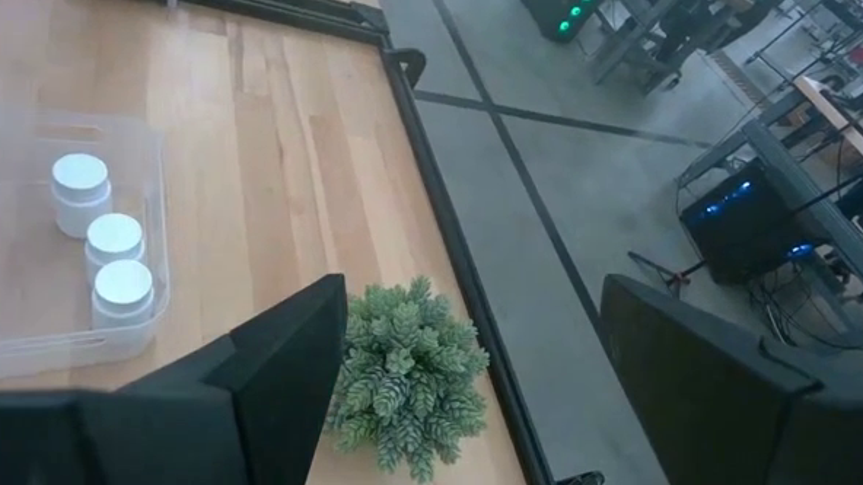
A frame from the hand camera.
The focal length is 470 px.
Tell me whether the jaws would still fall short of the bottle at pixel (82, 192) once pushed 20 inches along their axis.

No.

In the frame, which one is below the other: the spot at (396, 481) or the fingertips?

In the frame, the spot at (396, 481) is below the fingertips.

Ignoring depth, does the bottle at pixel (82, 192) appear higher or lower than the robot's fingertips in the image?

The bottle at pixel (82, 192) is higher in the image.

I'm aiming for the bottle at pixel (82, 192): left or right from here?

Looks like left.

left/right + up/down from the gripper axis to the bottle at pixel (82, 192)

Move 11.1 inches to the left and 2.2 inches down.

